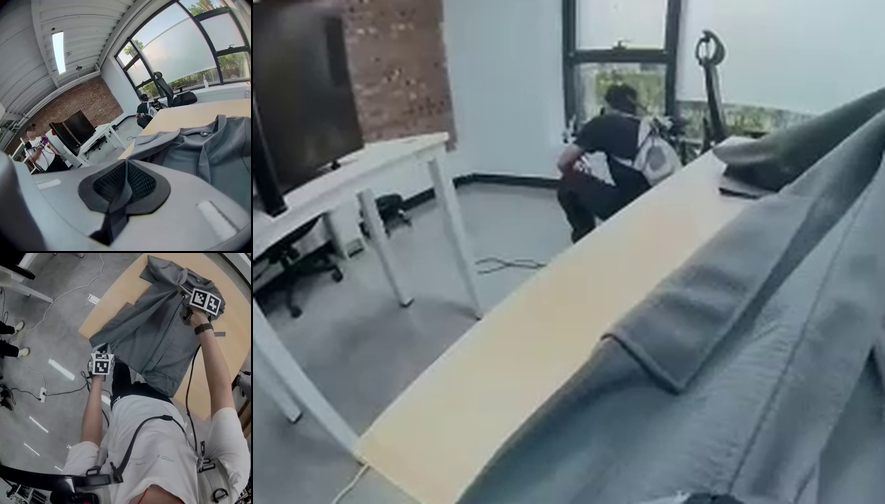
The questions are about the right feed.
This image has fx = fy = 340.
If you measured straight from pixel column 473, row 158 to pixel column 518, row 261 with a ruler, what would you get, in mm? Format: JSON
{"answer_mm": 1860}
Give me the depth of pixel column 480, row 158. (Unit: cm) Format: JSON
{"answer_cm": 338.8}
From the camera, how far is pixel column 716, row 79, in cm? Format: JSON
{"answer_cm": 155.8}
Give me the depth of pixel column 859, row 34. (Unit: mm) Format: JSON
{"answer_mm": 1524}
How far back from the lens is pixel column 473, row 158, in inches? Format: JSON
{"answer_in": 135.3}
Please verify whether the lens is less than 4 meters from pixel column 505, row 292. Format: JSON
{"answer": true}
